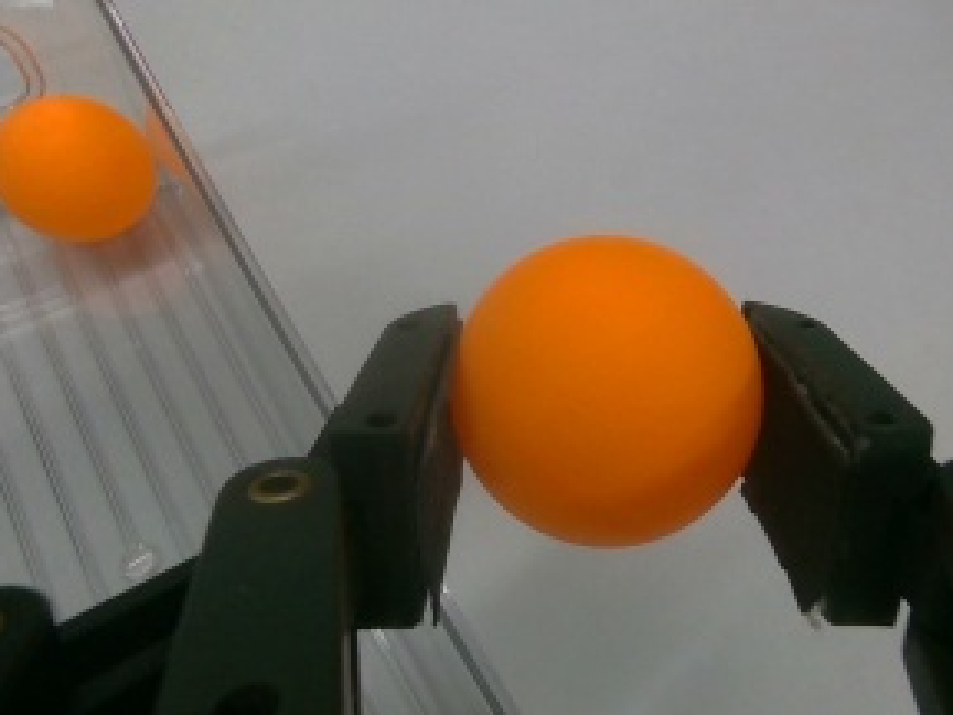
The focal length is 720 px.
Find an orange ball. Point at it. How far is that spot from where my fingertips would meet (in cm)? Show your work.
Where the fingertips would meet: at (591, 365), depth ~ 11.4 cm
Orange ball: at (74, 177), depth ~ 18.9 cm
Ahead = object depth - fingertip depth = 18.9 - 11.4 = 7.5 cm
Right of the fingertips ~ -13.0 cm
Down from the fingertips ~ -4.5 cm
Total distance = sqrt(ahead**2 + right**2 + down**2) = sqrt(7.5**2 + (-13.0)**2 + (-4.5)**2) = 15.7 cm
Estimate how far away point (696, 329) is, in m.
0.071
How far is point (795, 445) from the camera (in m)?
0.079
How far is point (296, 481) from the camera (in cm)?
7.0
